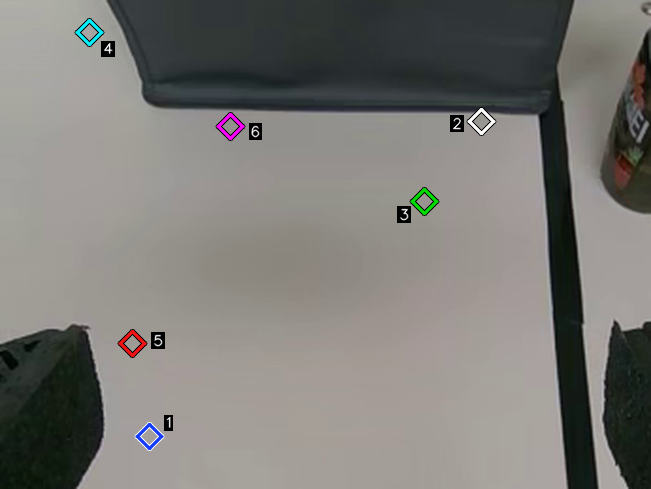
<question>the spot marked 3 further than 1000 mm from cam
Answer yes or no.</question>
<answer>no</answer>
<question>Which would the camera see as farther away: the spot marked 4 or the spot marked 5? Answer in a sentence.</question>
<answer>Of the spot marked 4 and the spot marked 5, the more remote from the camera is the spot marked 4.</answer>
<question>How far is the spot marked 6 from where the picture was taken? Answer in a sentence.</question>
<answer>Looking through the camera, the spot marked 6 is about 554 mm away.</answer>
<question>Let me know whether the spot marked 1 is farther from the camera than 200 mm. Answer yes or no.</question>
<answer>yes</answer>
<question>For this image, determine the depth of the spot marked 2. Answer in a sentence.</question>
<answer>Looking through the camera, the spot marked 2 is about 542 mm away.</answer>
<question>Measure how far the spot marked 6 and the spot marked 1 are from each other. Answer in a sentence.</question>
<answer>From the spot marked 6 to the spot marked 1 it is 230 mm.</answer>
